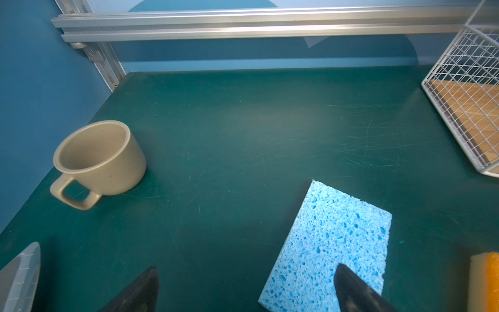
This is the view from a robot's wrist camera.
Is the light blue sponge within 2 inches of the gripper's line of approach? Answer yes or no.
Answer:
No.
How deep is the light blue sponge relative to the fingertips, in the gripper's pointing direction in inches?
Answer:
2.0
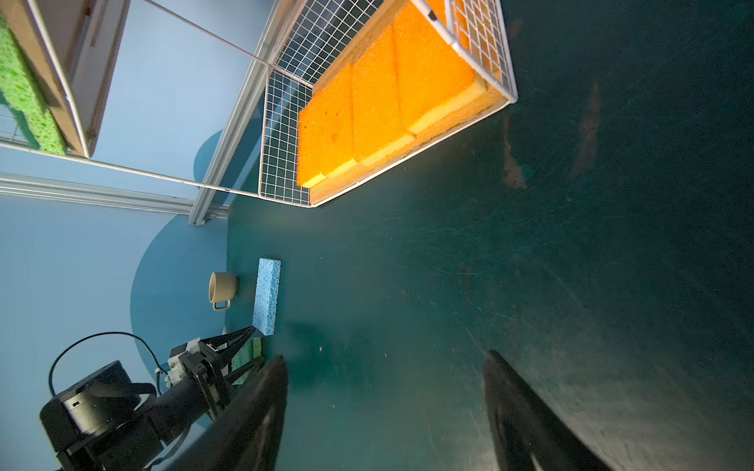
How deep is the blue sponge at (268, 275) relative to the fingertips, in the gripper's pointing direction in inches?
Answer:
12.8
